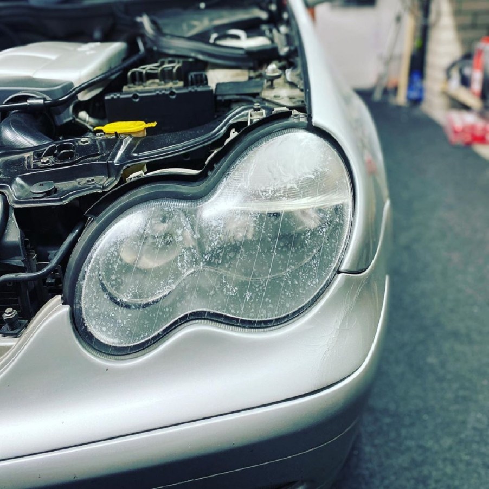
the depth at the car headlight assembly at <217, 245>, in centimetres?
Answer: 106.1 cm
